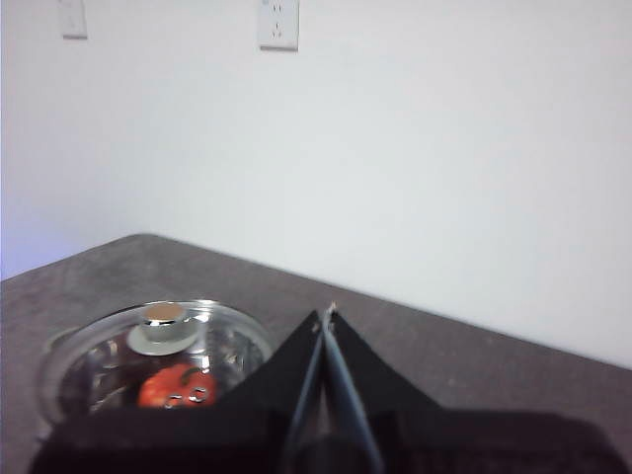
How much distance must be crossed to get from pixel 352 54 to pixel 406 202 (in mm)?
282

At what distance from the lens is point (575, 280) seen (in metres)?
0.747

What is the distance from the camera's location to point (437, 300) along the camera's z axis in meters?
0.870

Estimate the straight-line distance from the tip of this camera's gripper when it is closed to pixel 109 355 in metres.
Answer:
0.486

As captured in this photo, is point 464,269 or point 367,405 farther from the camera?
point 464,269

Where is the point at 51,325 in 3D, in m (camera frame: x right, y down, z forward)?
(-0.450, 0.149, 0.741)

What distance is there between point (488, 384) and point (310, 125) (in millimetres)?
552

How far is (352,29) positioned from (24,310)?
29.48 inches

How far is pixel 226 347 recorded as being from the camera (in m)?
0.562

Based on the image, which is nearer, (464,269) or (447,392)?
(447,392)

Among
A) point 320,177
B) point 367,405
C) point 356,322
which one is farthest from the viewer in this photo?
point 320,177

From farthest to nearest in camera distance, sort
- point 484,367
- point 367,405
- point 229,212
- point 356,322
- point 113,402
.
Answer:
point 229,212, point 356,322, point 484,367, point 113,402, point 367,405

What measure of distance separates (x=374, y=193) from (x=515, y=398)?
41.9 centimetres

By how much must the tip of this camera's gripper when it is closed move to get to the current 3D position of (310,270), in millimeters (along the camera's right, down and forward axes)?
(-29, 50, 843)

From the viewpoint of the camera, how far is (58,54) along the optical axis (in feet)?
3.529

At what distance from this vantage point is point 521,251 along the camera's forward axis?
770 millimetres

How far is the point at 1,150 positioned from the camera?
1303mm

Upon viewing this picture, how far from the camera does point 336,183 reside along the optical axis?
88.3cm

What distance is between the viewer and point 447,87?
2.415ft

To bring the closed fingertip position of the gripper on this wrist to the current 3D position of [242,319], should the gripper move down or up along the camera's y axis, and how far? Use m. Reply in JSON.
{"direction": "down", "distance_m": 0.079}

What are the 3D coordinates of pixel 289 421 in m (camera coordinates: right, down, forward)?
(-0.006, 0.031, 0.074)

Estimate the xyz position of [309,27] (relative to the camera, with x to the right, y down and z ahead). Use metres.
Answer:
(-0.026, -0.375, 0.804)

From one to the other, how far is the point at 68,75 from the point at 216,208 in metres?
0.495

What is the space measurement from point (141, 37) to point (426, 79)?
0.625 metres

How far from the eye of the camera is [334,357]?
4.01 inches

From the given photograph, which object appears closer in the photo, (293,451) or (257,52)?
(293,451)

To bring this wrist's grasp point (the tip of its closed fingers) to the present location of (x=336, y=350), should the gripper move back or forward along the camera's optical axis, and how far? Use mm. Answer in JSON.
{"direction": "back", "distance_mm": 31}
